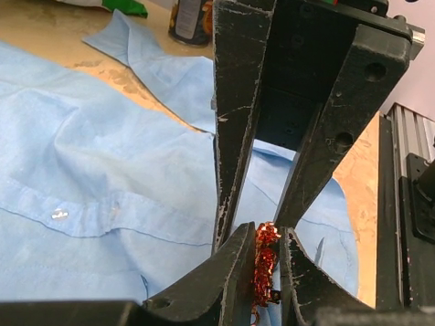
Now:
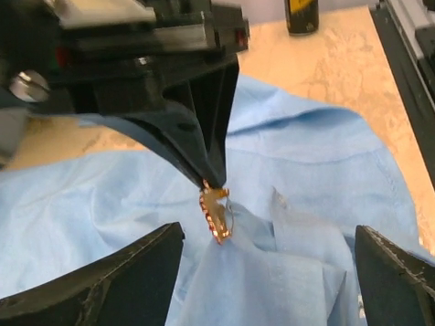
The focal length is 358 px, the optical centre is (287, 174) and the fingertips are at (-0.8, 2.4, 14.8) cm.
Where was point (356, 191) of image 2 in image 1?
[319, 250]
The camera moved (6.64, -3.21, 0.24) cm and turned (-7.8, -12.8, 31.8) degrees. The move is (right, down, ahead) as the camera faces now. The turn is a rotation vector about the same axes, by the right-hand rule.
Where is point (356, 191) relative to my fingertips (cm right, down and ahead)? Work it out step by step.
In image 1: (319, 250)
Lens distortion: small
Corrected for the turn = (319, 250) rotated by (7.8, 12.8, -31.8) degrees = (422, 154)
Disparity in x = 422 - 356 = 66 px
Pixels from centre = 422 - 287 = 135 px
Depth = (focal length * move right - pixels from centre * move ahead) / disparity = (358 * 6.64 - 135 * 0.24) / 66 = (2377.12 - 32.4) / 66 = 2344.72 / 66 = 35.5 cm
Right of the camera = (x - centre x) * depth / focal length = (356 - 287) * 35.5 / 358 = 6.8 cm
Down from the camera = (y - centre y) * depth / focal length = (191 - 174) * 35.5 / 358 = 1.7 cm
Offset = (right, down, depth) - fingertips = (6.8, 1.7, 35.5) - (-0.8, 2.4, 14.8) = (7.6, -0.7, 20.7) cm
Would the fingertips close on that exact spot? no
